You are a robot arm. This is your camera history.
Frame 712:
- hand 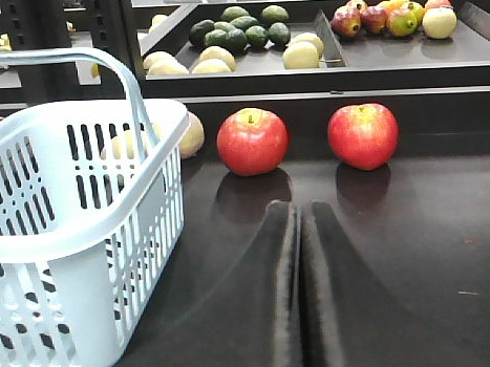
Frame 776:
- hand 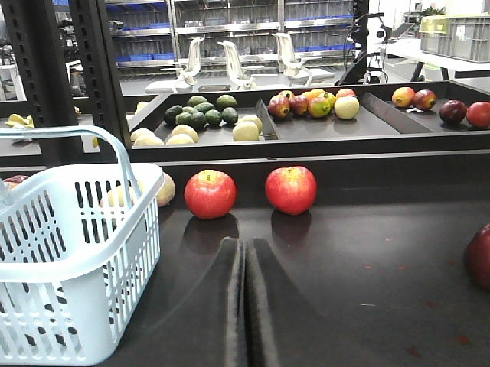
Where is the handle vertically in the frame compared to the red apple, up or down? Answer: Up.
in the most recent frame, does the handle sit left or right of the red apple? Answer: Left.
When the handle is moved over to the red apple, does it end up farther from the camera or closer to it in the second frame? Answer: Farther.
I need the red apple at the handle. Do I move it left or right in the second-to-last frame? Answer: Left.
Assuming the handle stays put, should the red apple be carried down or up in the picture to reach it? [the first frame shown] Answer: Up.
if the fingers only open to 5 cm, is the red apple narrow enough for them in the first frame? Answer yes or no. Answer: No.
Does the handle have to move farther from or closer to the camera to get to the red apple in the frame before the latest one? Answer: Farther.
